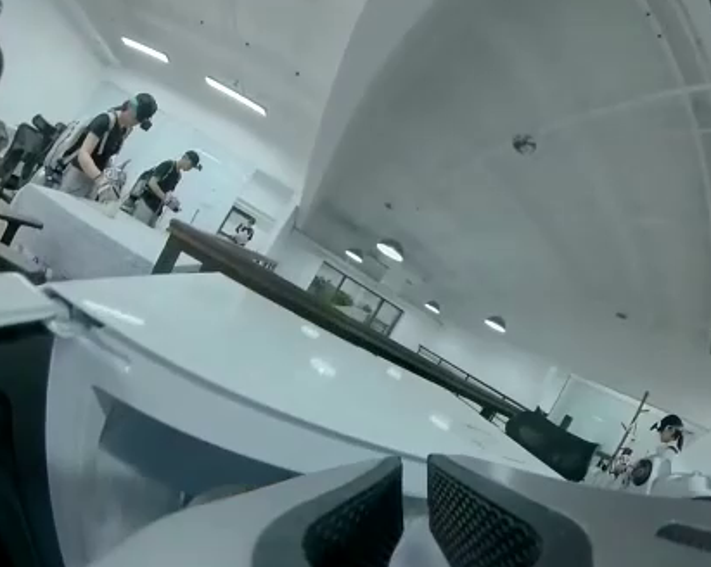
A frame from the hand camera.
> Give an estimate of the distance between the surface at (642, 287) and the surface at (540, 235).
approx. 1.56 meters
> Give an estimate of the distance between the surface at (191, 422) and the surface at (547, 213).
approx. 3.29 meters
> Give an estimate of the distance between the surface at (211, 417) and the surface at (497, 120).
approx. 2.66 meters
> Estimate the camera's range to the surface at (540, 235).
approx. 2.74 meters
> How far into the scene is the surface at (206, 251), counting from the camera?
approx. 0.78 meters
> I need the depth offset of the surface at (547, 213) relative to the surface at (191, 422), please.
approx. 2.33 meters
